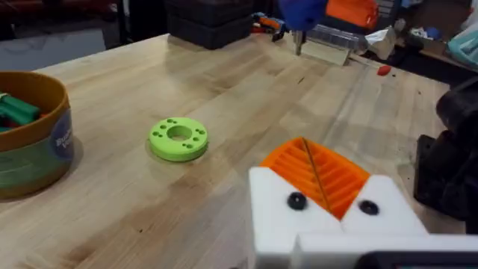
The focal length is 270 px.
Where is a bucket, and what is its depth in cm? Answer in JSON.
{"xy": [37, 143], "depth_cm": 28.3}
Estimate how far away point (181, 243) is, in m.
0.30
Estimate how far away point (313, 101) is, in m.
0.60
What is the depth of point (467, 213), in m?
0.38
